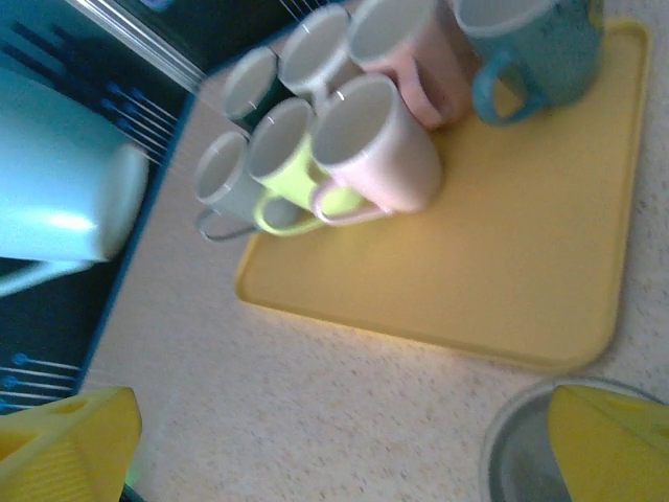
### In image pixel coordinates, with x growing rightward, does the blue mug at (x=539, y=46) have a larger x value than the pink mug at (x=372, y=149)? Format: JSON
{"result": "yes"}

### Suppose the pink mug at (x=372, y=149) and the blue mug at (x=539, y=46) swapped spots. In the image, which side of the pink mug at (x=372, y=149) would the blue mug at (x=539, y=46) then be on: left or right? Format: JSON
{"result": "left"}

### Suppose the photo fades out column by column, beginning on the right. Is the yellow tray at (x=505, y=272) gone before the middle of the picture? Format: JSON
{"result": "yes"}

